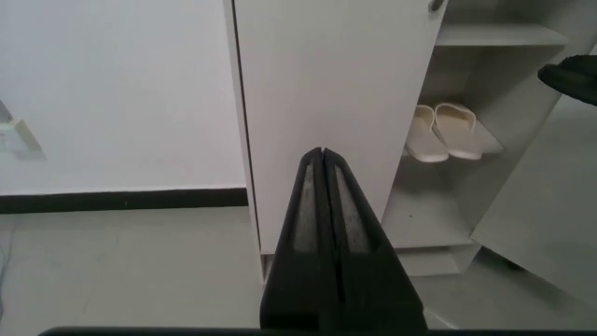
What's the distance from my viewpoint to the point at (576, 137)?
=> 49.5 cm
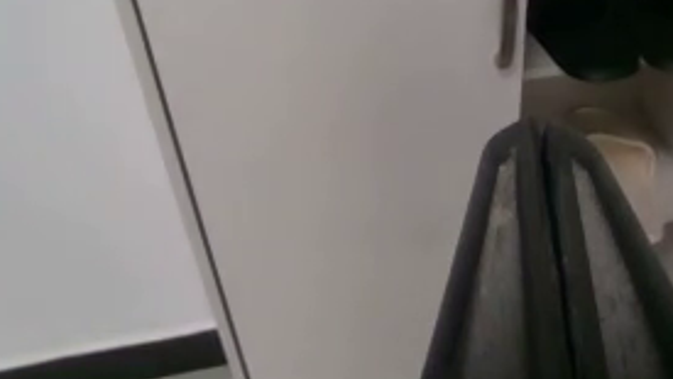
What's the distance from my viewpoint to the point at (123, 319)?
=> 112.4 cm
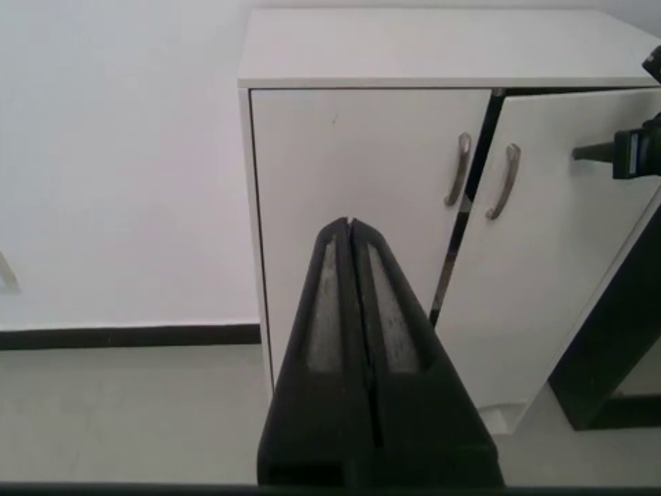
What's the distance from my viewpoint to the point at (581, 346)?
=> 98.4 cm
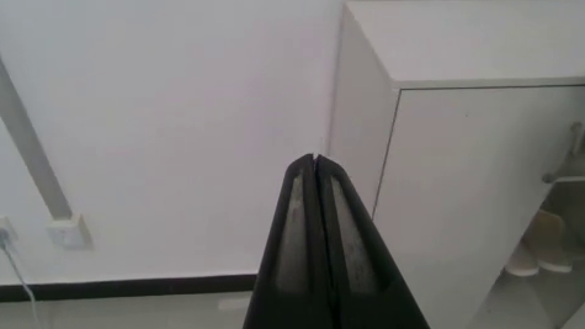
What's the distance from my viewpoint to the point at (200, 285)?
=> 111.1 cm
